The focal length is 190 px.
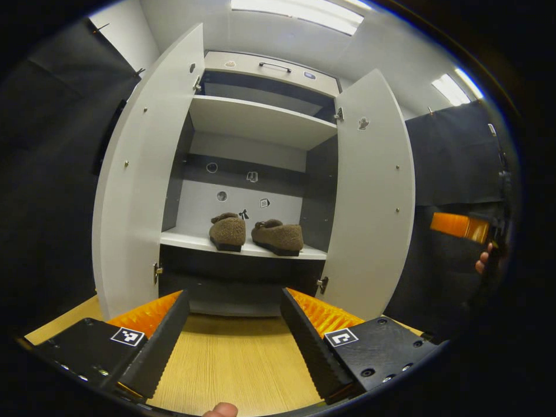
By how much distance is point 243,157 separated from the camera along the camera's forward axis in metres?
0.731

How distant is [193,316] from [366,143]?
81.7 centimetres

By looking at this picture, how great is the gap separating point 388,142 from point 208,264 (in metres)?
0.762

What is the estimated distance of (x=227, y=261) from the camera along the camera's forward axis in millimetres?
703

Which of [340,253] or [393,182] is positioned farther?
[340,253]

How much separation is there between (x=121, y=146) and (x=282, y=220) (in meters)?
0.675

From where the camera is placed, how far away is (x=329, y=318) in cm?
10.4

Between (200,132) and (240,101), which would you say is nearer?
(240,101)

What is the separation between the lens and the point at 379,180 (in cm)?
41.9

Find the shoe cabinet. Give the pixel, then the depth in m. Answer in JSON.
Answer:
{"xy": [256, 122], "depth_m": 0.582}

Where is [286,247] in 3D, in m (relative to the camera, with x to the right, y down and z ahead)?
(0.024, 0.110, 0.462)

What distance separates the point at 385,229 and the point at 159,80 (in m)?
0.563

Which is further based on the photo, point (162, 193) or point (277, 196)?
point (277, 196)

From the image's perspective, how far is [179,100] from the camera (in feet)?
1.036

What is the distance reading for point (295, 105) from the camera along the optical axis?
26.98 inches

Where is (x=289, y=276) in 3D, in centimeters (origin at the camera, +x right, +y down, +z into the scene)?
(5.8, 33.2, 77.4)

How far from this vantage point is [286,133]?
2.152 feet

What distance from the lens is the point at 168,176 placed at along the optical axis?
0.387 metres
